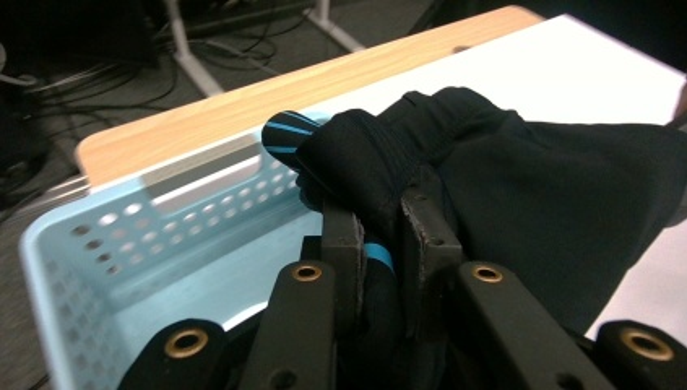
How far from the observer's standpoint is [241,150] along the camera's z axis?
25.5cm

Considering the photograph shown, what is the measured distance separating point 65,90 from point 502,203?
71.68 inches

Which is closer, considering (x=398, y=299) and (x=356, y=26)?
(x=398, y=299)

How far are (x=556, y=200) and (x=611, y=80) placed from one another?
560 mm

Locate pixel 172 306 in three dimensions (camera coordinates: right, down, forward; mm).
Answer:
(-128, 84, 264)

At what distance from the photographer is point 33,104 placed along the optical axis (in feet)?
4.412

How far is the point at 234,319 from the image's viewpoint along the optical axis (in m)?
0.264

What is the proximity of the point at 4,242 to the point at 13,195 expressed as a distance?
16.9 cm

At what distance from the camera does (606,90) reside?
1.646 ft

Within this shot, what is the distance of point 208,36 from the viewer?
1.742 meters

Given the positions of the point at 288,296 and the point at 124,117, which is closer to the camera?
the point at 288,296

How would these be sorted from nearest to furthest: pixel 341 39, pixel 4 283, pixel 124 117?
pixel 4 283 < pixel 124 117 < pixel 341 39

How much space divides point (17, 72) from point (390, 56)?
150.1 cm

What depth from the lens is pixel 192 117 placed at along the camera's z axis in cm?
42.3

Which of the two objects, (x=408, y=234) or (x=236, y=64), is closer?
(x=408, y=234)

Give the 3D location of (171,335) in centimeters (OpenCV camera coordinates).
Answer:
(-2.8, 2.3, 5.8)

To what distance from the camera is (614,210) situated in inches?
3.94

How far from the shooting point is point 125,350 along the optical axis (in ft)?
0.776

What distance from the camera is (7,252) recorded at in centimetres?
103.9

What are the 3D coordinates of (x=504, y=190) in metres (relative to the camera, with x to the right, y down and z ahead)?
(0.052, -0.001, 0.114)

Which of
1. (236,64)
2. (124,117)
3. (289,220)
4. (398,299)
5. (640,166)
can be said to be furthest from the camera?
(236,64)

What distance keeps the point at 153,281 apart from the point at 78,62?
1654 mm

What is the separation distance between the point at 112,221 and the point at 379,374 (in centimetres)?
22.0
